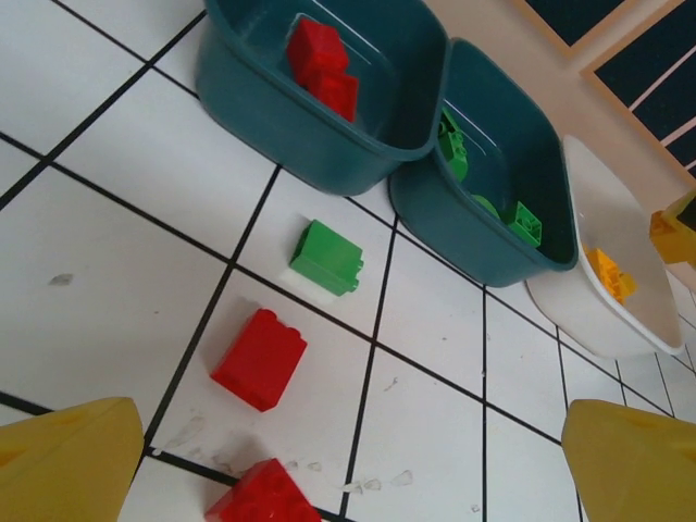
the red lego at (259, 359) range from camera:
203 mm.
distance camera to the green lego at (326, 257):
258 mm.
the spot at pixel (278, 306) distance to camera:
241 mm.
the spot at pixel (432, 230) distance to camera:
323 mm.
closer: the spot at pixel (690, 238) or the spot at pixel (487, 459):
The spot at pixel (487, 459).
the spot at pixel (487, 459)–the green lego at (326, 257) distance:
170 mm.
